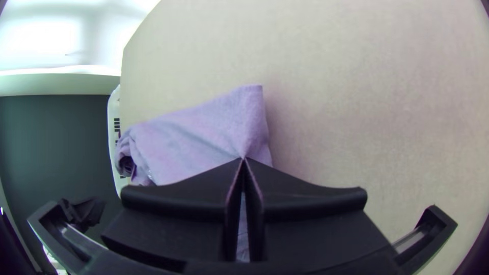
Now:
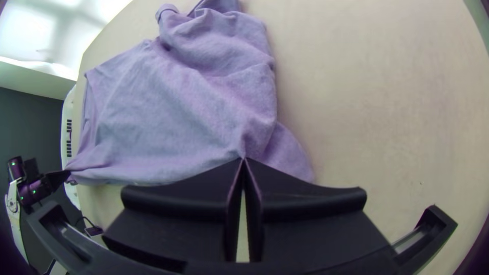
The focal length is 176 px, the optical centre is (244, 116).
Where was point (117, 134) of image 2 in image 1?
hidden
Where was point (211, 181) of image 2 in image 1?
on the gripper
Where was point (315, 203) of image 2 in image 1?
on the gripper
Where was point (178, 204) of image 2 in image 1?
on the gripper
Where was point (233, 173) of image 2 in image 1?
on the gripper
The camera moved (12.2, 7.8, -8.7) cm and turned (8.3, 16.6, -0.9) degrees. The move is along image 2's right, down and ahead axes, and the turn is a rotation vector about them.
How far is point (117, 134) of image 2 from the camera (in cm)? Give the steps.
Same point in image 1: hidden, so can't triangulate
Depth ≈ 20.8 cm
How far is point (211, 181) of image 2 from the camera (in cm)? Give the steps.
Same point in image 1: it moves with the camera, so can't triangulate
Depth ≈ 6.1 cm
